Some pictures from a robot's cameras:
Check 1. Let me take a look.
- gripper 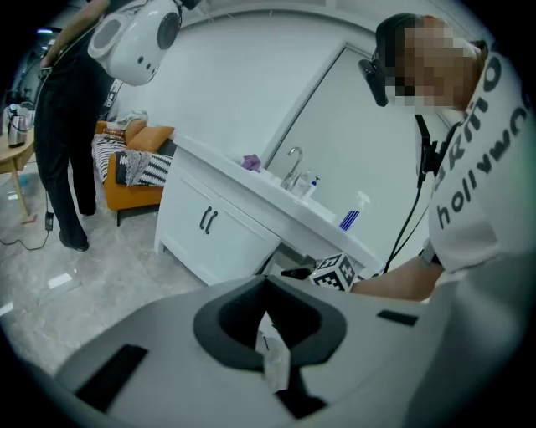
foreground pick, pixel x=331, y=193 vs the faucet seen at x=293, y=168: faucet seen at x=293, y=168
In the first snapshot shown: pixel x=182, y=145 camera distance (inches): 17.7
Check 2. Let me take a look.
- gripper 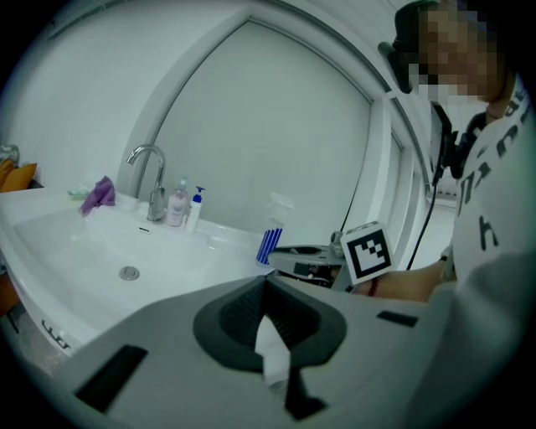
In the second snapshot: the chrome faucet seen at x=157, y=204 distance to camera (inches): 14.4
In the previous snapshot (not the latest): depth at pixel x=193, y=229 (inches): 22.2
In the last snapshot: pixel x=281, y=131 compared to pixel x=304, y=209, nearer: pixel x=281, y=131
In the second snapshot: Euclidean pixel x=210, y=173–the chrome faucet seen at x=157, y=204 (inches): 13.5
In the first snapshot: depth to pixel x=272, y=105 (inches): 30.6
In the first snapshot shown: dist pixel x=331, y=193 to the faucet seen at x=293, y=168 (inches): 16.9
